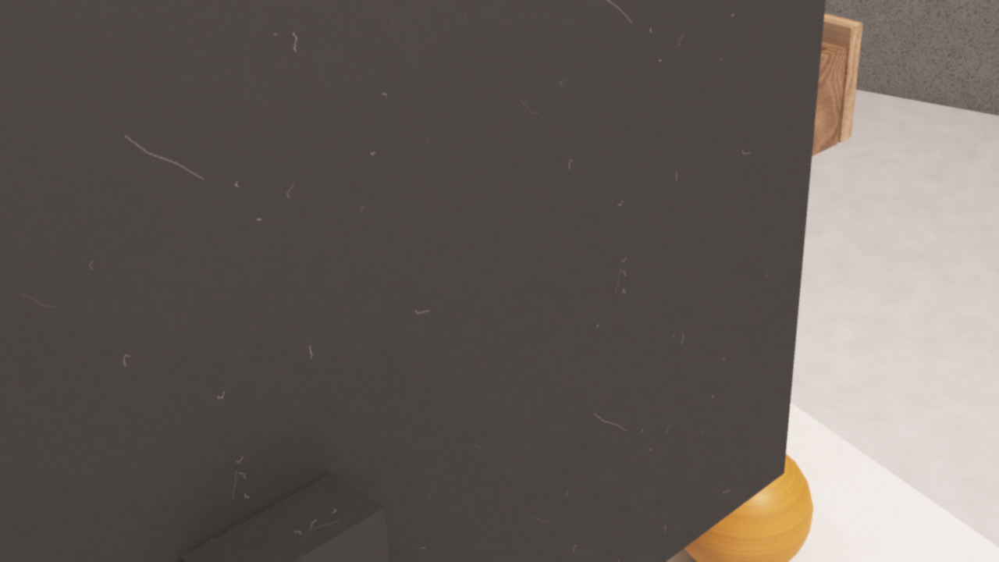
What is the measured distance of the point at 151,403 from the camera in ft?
1.147

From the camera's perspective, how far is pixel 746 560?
72.7 centimetres

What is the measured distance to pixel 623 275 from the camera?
0.480 metres

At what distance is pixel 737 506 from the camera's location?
0.603m

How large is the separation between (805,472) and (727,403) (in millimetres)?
306

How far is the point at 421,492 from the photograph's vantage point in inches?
17.36

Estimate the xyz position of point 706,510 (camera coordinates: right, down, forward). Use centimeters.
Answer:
(9.3, 10.3, 58.4)

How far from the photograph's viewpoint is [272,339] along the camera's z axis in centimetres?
37.2

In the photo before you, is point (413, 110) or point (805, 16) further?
point (805, 16)

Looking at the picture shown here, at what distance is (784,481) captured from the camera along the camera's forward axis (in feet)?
2.393

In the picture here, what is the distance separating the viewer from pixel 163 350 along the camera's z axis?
34.6 centimetres

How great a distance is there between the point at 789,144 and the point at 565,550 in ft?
0.615

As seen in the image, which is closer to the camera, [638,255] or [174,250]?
[174,250]

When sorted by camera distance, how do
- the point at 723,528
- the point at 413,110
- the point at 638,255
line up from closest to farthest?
the point at 413,110, the point at 638,255, the point at 723,528

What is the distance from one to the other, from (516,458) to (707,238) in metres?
0.118

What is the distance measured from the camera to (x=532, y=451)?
0.477 metres

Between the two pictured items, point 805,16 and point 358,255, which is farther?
point 805,16

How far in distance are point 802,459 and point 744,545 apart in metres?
0.153

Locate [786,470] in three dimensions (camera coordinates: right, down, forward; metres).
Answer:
(0.163, 0.107, 0.736)

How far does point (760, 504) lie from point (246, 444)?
412 millimetres

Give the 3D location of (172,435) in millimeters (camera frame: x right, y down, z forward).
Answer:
(-90, 43, 358)

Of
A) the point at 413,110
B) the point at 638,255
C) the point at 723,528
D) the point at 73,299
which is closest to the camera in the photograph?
the point at 73,299

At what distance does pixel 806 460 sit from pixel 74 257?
24.85 inches
